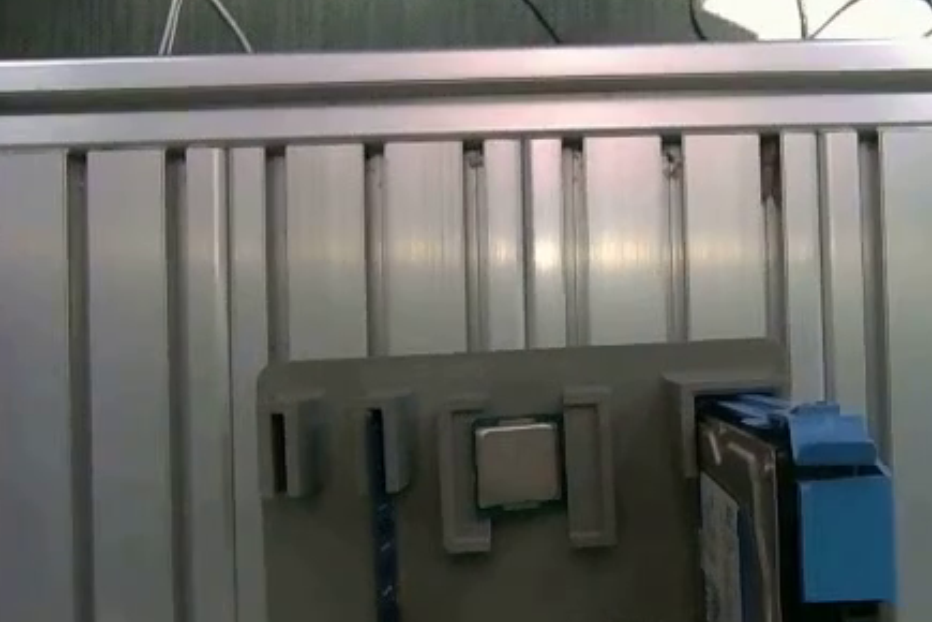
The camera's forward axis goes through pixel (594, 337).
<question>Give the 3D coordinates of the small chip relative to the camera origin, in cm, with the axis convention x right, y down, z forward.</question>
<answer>(-2.8, 4.7, 32.1)</answer>
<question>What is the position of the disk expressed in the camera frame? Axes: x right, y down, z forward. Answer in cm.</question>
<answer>(3.8, 4.8, 20.1)</answer>
